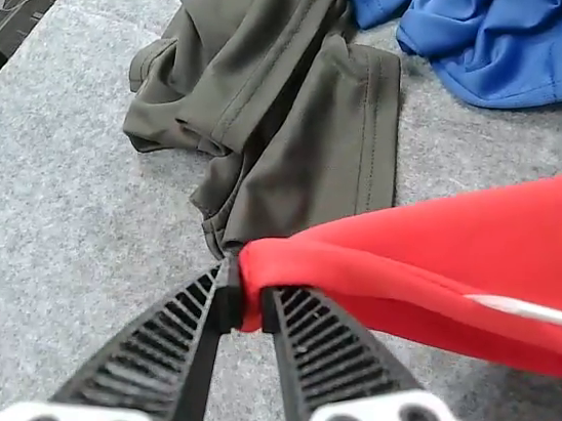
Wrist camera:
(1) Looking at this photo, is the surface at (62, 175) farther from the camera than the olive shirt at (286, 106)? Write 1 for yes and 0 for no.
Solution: 1
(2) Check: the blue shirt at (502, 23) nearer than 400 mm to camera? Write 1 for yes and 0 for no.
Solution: 1
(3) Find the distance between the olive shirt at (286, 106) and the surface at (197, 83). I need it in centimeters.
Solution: roughly 4.9 cm
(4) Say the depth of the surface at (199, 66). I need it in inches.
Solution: Its depth is about 10.5 in.
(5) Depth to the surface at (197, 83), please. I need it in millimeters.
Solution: Depth: 243 mm.
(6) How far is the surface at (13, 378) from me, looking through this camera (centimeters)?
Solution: The camera is 24.4 cm from the surface at (13, 378).
